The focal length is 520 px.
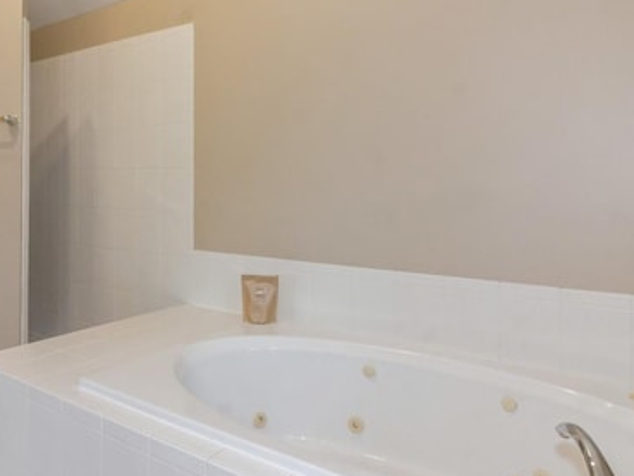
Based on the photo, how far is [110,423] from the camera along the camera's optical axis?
131 centimetres

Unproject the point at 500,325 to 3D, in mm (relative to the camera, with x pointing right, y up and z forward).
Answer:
(582, -274, 1815)

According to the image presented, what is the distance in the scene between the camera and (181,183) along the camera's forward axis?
2462 mm

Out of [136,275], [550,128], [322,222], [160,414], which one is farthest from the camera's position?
[136,275]

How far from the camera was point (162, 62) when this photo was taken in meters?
2.46

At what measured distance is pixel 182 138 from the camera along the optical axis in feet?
8.01

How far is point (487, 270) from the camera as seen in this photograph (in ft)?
6.01

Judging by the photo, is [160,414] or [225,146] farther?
[225,146]

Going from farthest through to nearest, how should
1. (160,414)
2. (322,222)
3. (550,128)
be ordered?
(322,222), (550,128), (160,414)

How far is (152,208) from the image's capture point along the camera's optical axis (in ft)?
8.45

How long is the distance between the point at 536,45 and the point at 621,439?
3.69 feet

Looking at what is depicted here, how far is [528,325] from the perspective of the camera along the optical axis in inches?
69.8

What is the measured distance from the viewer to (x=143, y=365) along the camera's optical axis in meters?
1.59

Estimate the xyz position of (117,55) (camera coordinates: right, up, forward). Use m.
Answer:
(-1.06, 0.97, 2.60)

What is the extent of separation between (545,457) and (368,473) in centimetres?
72

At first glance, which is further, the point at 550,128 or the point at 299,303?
the point at 299,303

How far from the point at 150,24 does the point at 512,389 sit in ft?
7.30

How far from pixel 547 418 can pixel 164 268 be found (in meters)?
1.73

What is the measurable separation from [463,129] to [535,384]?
81cm

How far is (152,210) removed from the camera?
258 centimetres

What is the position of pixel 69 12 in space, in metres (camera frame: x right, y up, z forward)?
(-1.43, 1.31, 2.77)

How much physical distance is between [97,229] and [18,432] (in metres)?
1.43

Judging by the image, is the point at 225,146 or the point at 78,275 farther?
the point at 78,275
